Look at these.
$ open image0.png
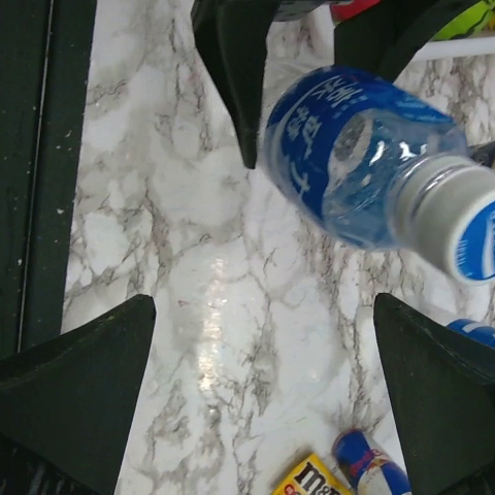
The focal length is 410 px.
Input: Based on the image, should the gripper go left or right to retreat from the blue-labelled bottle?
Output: left
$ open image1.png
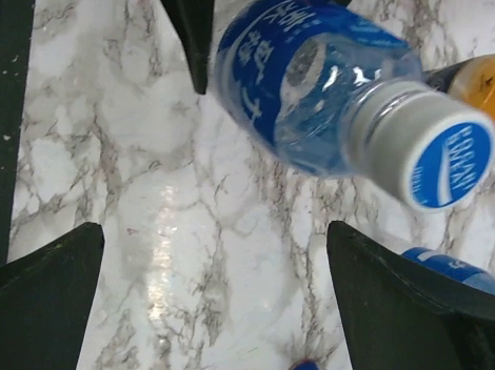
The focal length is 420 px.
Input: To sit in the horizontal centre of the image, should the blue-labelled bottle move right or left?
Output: left
